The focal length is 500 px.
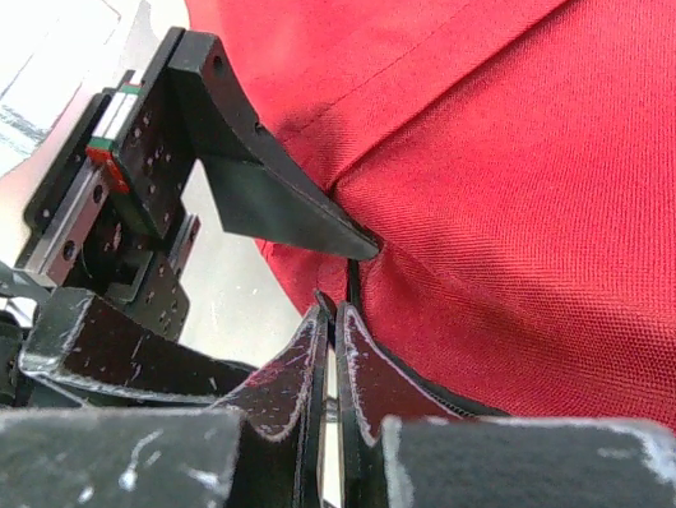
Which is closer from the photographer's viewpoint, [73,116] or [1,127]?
[1,127]

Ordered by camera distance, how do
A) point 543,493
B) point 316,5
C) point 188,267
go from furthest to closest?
point 188,267, point 316,5, point 543,493

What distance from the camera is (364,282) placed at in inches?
8.92

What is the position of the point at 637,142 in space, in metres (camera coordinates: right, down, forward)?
(0.104, -0.039, 0.170)

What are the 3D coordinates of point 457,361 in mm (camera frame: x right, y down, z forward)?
(47, 43, 198)

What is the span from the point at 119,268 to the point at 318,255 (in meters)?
0.093

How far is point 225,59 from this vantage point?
7.05 inches

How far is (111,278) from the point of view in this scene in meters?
0.178

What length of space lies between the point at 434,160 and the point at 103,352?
0.470ft

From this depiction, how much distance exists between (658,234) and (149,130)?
170mm

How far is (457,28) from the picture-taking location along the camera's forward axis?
216 millimetres

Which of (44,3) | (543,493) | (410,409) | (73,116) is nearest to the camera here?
(543,493)

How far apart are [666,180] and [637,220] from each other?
1.5 cm

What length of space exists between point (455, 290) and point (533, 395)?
0.158 ft

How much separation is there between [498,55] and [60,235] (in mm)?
179

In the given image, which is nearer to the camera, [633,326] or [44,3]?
[44,3]

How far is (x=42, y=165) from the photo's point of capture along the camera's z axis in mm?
140

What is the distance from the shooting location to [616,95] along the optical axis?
0.590 feet

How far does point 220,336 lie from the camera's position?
1.346 ft

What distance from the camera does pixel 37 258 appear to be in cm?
13.8

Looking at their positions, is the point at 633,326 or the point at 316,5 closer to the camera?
the point at 633,326

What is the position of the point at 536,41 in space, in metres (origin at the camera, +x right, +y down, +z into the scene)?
(0.082, -0.088, 0.202)

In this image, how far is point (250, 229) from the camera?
24.0 cm
